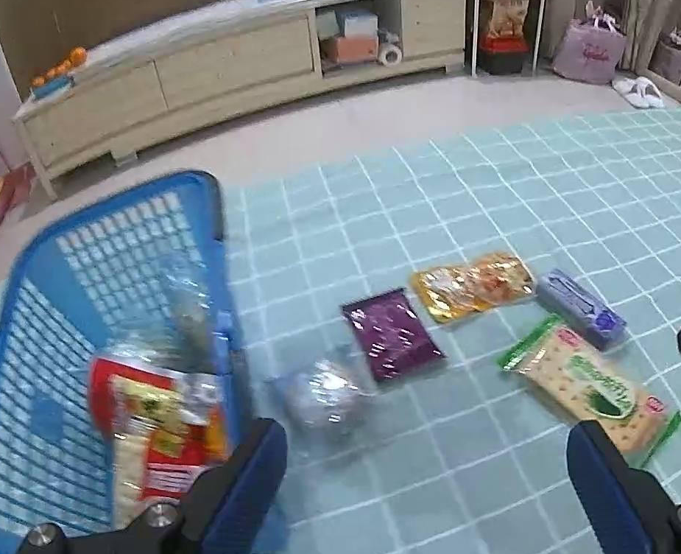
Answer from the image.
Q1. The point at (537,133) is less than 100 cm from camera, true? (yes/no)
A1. yes

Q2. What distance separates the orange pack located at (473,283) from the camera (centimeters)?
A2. 36 cm

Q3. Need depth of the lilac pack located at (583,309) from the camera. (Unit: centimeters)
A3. 31 cm

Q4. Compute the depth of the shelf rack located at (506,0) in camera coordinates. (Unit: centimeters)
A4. 141 cm

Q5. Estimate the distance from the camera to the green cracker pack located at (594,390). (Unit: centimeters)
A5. 27 cm

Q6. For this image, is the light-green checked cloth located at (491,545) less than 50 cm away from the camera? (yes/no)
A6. yes

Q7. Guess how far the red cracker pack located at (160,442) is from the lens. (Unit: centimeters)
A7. 26 cm

